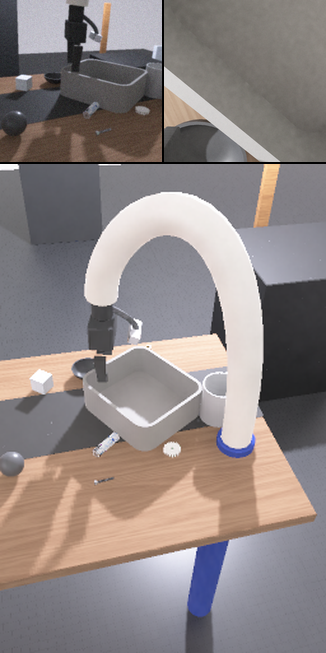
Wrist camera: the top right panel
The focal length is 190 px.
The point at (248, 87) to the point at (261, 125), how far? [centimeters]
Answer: 5.1 cm
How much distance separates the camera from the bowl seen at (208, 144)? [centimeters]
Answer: 19.2 cm
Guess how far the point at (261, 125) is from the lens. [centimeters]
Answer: 11.8 cm
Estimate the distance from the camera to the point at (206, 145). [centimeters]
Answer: 19.2 cm
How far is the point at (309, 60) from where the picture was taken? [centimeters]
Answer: 16.3 cm
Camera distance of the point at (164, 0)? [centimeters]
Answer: 14.2 cm
